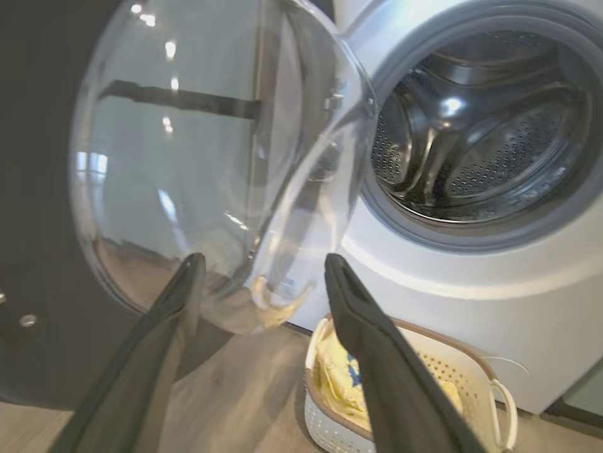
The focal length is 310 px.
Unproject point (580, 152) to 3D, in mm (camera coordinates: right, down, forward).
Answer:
(357, -95, 422)

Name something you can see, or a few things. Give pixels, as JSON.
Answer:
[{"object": "glass bowl", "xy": [217, 163]}]

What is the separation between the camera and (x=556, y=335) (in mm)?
528

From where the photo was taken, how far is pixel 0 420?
0.49 meters

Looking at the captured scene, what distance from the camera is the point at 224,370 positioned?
63.8 centimetres

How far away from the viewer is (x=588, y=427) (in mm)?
633

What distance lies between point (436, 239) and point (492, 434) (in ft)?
0.95

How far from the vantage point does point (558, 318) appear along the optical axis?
51.3 centimetres

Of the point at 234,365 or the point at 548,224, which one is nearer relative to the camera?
the point at 548,224

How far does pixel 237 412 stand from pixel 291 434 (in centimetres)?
10.6

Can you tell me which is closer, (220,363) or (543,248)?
(543,248)

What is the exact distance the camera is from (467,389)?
56.9 centimetres

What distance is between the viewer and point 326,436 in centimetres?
48.9

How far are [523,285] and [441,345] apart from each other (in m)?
0.17

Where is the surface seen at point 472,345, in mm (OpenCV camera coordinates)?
(304, 214, 590)

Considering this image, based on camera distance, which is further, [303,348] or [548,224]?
[303,348]

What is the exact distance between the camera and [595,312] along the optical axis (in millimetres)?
490

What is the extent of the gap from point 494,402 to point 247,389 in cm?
42.5
